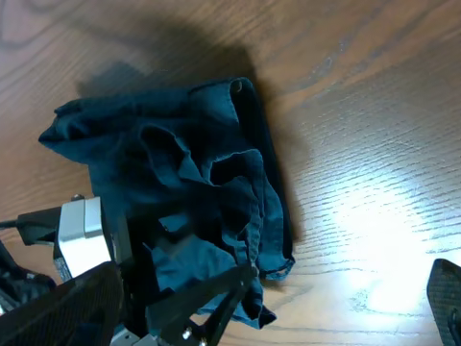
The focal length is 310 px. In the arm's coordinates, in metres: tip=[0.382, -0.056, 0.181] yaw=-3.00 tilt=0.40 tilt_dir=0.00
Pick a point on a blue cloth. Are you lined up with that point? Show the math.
Blue cloth: at (170, 144)
Where the gripper would land: (363, 136)
Gap right in the picture ≈ -0.158 m
Gap up in the picture ≈ -0.012 m
Picture right, in the arm's axes = (cos(yaw), sin(yaw)) = (cos(-3.00), sin(-3.00)) = (-0.990, -0.141)
Picture up, in the arm's axes = (-sin(yaw), cos(yaw)) = (0.141, -0.990)
Move = gap right · picture right + gap up · picture up = -0.158 · (-0.990, -0.141) + (-0.012) · (0.141, -0.990) = (0.155, 0.034) m
New position = tip + move = (0.382, -0.056) + (0.155, 0.034) = (0.537, -0.022) m
Length of the move = √(0.155² + 0.034²) = 0.159 m
Lined up (within 0.02 m)? 0.159 ≥ 0.02, so no
